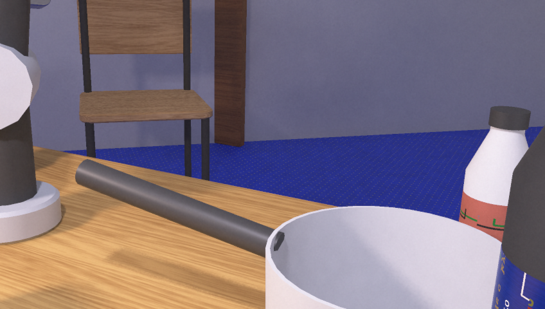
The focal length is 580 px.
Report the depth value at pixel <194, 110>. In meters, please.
1.964 m.
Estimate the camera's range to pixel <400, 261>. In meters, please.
0.476 m.
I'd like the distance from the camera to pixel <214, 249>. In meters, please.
0.600 m.
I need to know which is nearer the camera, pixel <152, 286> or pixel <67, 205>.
Pixel <152, 286>.
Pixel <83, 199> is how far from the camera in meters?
0.724 m.
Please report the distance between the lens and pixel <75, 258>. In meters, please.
0.572 m.
